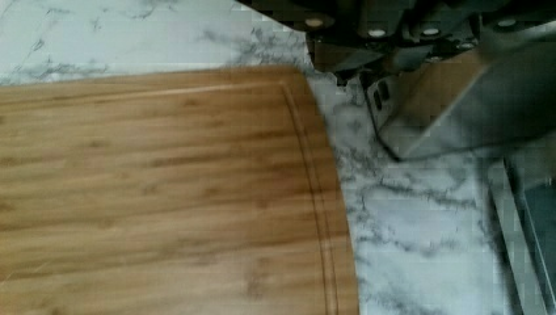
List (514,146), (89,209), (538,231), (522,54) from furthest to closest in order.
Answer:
1. (514,146)
2. (89,209)
3. (538,231)
4. (522,54)

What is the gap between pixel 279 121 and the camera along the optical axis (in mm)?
355

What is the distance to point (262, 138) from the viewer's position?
0.348 meters

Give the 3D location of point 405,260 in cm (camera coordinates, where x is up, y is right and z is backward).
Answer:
(-8.9, 10.2, -33.9)

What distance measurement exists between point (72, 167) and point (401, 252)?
27.9 centimetres

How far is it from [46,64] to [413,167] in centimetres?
35.2

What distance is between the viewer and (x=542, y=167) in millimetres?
289

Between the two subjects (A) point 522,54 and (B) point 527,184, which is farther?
(B) point 527,184

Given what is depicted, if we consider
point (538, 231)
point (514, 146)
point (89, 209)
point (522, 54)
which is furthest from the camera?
point (514, 146)

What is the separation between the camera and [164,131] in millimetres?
343

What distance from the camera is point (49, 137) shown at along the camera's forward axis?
1.095 feet

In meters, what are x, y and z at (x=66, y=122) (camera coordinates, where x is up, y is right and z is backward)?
(0.026, -0.182, -0.339)

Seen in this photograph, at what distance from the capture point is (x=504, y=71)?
0.755 ft

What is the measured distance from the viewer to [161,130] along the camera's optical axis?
343mm

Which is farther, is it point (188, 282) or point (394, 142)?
point (394, 142)

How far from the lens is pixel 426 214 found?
0.354 m

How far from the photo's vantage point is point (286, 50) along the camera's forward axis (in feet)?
1.318

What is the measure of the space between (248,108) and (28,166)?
183 mm

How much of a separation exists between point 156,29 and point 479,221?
0.350m

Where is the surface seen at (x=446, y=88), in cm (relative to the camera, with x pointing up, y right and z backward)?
(4.0, 10.1, -25.2)

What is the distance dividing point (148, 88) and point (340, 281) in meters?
0.228

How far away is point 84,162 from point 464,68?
0.287 meters

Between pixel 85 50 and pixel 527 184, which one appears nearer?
pixel 527 184
